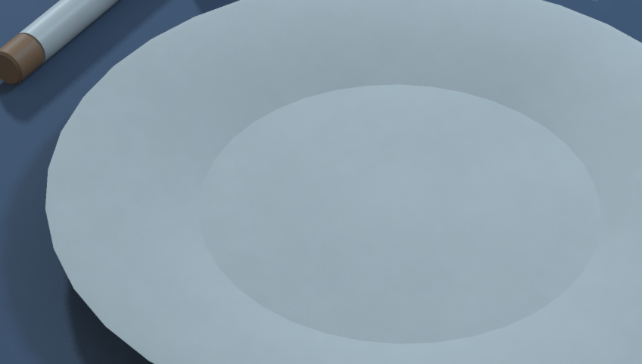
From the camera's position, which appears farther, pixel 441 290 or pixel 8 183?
pixel 8 183

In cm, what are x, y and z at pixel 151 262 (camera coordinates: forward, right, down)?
(69.0, -5.6, 2.6)

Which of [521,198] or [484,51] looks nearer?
[521,198]

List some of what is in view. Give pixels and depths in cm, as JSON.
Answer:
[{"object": "plate", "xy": [362, 186], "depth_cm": 73.1}]

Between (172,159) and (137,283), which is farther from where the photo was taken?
(172,159)

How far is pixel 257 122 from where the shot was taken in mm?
759

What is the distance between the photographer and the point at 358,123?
75.9 cm

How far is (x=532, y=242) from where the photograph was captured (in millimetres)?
708

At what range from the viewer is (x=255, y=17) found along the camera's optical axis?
0.791 metres

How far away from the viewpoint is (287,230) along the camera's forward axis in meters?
0.713

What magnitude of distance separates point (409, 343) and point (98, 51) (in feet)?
0.653

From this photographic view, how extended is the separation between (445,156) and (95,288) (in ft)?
0.468

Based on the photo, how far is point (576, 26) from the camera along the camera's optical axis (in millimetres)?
785

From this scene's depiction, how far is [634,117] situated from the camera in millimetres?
749

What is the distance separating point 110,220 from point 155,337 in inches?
2.46

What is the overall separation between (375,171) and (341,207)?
0.89 inches

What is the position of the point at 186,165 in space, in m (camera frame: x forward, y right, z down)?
(0.736, -0.047, -0.006)

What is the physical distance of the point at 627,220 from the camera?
0.713 m
